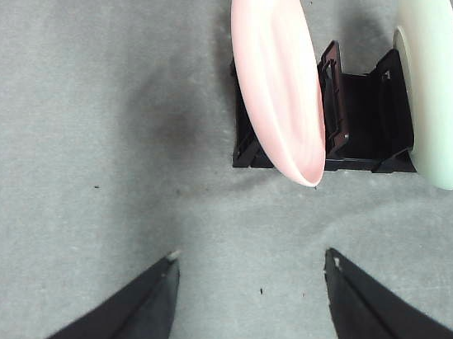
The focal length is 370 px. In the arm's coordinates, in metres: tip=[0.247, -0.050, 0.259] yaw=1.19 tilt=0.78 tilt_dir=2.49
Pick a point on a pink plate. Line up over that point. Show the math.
Pink plate: pixel (275, 115)
Going straight down, the gripper lands at: (187, 302)
Gap right in the image: about 0.035 m
Gap up in the image: about 0.108 m
Image right, in the arm's axes = (cos(yaw), sin(yaw)) = (cos(1.19), sin(1.19)) = (0.372, 0.928)
Image up, in the arm's axes = (-sin(yaw), cos(yaw)) = (-0.928, 0.372)
Move = gap right * image right + gap up * image up = 0.035 * (0.372, 0.928) + 0.108 * (-0.928, 0.372) = (-0.087, 0.073) m
Target = tip + move = (0.247, -0.050) + (-0.087, 0.073) = (0.160, 0.023) m
Length of the move = sqrt((-0.087)^2 + 0.073^2) = 0.114 m
Already lined up (within 0.02 m)? 0.114 >= 0.02, so no
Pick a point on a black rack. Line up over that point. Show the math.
Black rack: pixel (366, 109)
Going straight down, the gripper lands at: (187, 302)
Gap right in the image: about 0.191 m
Gap up in the image: about 0.212 m
Image right, in the arm's axes = (cos(yaw), sin(yaw)) = (cos(1.19), sin(1.19)) = (0.372, 0.928)
Image up, in the arm's axes = (-sin(yaw), cos(yaw)) = (-0.928, 0.372)
Move = gap right * image right + gap up * image up = 0.191 * (0.372, 0.928) + 0.212 * (-0.928, 0.372) = (-0.126, 0.256) m
Target = tip + move = (0.247, -0.050) + (-0.126, 0.256) = (0.121, 0.206) m
Length of the move = sqrt((-0.126)^2 + 0.256^2) = 0.285 m
Already lined up (within 0.02 m)? 0.285 >= 0.02, so no
